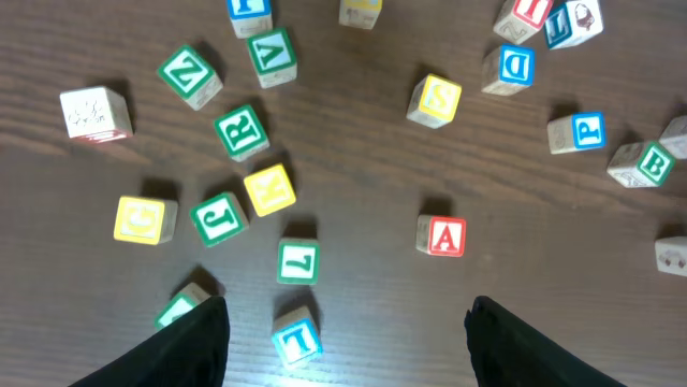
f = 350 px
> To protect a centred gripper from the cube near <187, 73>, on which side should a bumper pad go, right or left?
left
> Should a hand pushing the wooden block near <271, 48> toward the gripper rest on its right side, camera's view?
no
